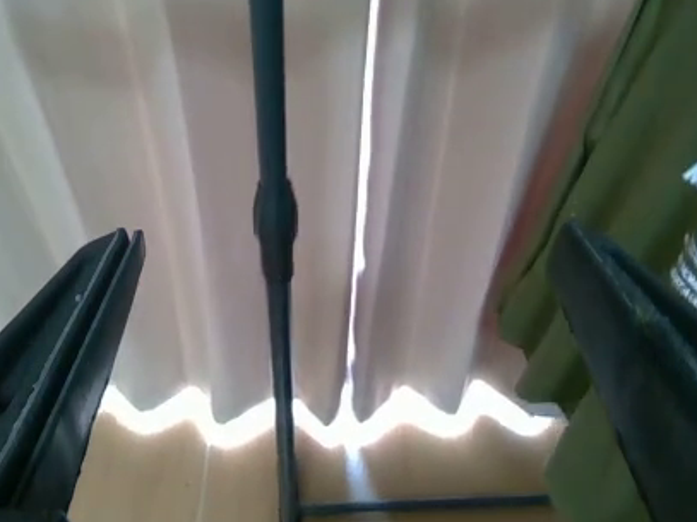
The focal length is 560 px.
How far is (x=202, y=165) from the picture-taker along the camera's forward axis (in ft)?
2.131

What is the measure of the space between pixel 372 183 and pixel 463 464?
2.170ft

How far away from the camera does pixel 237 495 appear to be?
1023 millimetres

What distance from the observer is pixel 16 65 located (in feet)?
1.822

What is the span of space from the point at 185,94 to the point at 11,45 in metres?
0.179

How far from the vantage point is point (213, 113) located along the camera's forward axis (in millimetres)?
608

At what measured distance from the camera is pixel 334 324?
86.4 centimetres

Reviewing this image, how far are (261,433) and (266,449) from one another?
0.031m

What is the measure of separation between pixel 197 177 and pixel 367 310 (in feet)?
1.062

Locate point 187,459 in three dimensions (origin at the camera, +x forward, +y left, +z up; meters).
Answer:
(1.063, 0.317, -0.390)

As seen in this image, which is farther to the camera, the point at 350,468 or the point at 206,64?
the point at 350,468

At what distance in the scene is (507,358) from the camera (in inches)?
38.79

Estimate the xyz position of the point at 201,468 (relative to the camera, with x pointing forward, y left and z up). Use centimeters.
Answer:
(105.5, 28.7, -40.2)

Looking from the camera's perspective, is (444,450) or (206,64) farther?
(444,450)

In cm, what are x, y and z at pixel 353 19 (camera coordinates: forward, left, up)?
(53.7, -0.4, 23.1)

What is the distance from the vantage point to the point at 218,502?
101.3cm

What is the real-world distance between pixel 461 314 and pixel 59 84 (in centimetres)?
62.2

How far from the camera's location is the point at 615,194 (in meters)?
0.572

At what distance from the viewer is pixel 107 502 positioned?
999 mm

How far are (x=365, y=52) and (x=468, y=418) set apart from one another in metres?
0.796

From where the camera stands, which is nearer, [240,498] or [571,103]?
[571,103]
